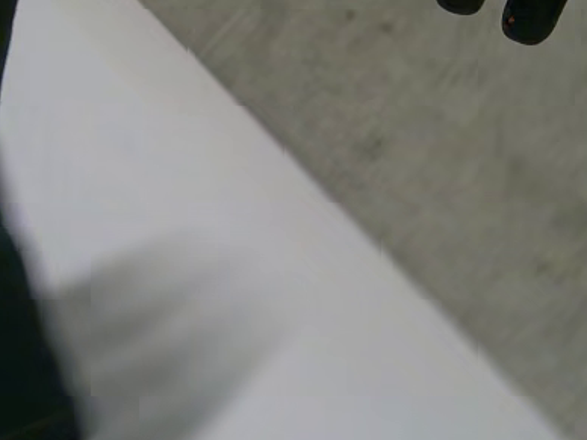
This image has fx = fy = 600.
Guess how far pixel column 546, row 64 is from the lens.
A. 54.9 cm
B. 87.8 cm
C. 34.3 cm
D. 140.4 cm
A. 54.9 cm
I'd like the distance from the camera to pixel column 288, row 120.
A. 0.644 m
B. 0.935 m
A. 0.644 m
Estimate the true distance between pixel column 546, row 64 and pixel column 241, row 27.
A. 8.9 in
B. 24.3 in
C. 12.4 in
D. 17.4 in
C. 12.4 in
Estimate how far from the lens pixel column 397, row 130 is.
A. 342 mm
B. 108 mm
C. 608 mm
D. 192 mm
C. 608 mm
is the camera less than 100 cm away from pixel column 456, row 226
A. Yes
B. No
A. Yes
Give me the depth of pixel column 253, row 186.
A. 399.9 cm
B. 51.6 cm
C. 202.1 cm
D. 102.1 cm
B. 51.6 cm
